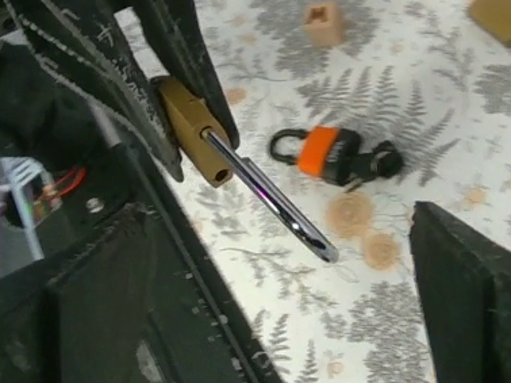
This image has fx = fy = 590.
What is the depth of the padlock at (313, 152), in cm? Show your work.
Actual size ≈ 4.2 cm
Endpoints: (308, 174), (319, 126)
Size in the image = √((319 − 308)² + (174 − 126)²) = 49 px
Distance from the camera = focal length × actual size ÷ size in the image = 590 × 4.2 ÷ 49 = 50.6 cm
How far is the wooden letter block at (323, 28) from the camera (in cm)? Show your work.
Actual size ≈ 4.0 cm
Endpoints: (323, 3), (323, 46)
Size in the image = 46 − 3 = 43 px
Distance from the camera = focal length × actual size ÷ size in the image = 590 × 4.0 ÷ 43 = 54.9 cm
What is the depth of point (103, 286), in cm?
10.3
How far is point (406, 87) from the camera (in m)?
0.503
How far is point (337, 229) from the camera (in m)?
0.467
